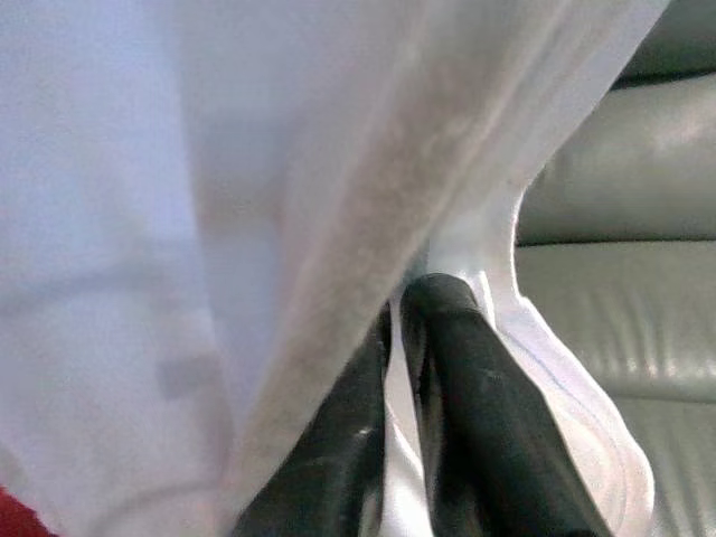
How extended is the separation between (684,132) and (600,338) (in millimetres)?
337

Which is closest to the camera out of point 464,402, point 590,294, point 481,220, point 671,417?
point 464,402

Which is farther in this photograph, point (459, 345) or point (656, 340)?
point (656, 340)

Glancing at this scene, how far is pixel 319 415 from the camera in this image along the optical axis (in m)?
0.061

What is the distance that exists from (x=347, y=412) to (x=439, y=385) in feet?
0.046

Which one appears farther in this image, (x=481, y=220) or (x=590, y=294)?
(x=590, y=294)

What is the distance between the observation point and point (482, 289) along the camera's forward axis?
115 millimetres

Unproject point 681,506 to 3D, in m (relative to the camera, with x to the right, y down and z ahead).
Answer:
(0.268, 0.199, 0.383)

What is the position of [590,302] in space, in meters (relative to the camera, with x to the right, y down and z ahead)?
(0.289, 0.042, 0.579)

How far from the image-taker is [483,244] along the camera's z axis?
0.103 metres

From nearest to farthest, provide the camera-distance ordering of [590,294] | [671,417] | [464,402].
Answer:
[464,402], [671,417], [590,294]

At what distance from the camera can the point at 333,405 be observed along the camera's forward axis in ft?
0.201

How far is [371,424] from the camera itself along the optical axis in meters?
0.061

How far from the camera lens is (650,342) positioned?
516 mm

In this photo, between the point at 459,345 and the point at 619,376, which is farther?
the point at 619,376

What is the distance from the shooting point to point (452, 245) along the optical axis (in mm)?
95

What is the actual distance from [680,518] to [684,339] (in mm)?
210

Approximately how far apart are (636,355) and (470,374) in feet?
1.762

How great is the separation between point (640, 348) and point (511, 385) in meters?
0.542

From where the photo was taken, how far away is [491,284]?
11.6cm

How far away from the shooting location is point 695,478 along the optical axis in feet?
1.302

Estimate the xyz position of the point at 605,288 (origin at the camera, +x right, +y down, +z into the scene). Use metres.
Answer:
(0.318, 0.024, 0.594)

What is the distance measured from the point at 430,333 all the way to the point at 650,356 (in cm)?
53.7
